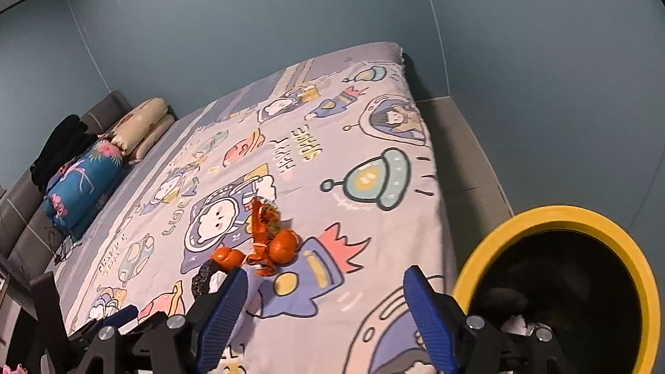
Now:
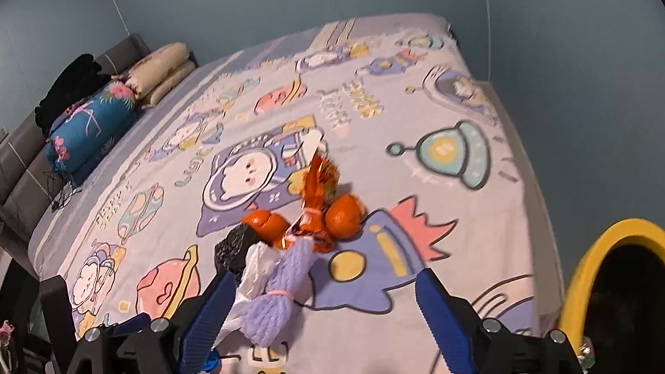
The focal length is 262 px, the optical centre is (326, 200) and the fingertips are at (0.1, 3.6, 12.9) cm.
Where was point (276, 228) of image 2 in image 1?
[235, 260]
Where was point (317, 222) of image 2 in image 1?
[261, 253]
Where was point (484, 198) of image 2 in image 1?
[397, 215]
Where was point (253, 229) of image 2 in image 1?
[216, 263]
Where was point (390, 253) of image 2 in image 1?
[317, 270]
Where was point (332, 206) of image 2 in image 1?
[273, 239]
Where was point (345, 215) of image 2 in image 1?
[280, 245]
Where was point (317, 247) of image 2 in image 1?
[264, 272]
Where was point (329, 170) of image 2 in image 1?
[269, 211]
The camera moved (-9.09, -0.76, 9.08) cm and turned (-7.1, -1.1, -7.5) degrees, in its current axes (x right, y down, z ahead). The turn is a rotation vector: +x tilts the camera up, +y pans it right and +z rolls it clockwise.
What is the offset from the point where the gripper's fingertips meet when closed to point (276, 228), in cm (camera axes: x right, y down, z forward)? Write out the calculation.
In image 1: (235, 260)
Lens distortion: too large to triangulate
Depth ≈ 34.5 cm
Right of the camera = (x - centre x) · depth / focal length = (276 - 326) · 34.5 / 262 = -6.6 cm
Down from the camera = (y - centre y) · depth / focal length = (228 - 200) · 34.5 / 262 = 3.7 cm
From the fingertips = (right, down, depth) - fingertips = (-6.6, 3.7, 34.5) - (0.1, 3.6, 12.9) = (-6.7, 0.1, 21.6) cm
Would the fingertips close on that exact spot? no
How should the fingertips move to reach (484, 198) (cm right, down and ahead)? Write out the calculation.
In image 1: (397, 215)
Lens distortion: too large to triangulate
Depth ≈ 29.6 cm
Right of the camera ≈ 20.5 cm
Down from the camera ≈ -0.3 cm
From the fingertips = (right, down, depth) - fingertips = (20.5, -0.3, 29.6) - (0.1, 3.6, 12.9) = (20.4, -3.9, 16.7) cm
Would the fingertips close on that exact spot? no
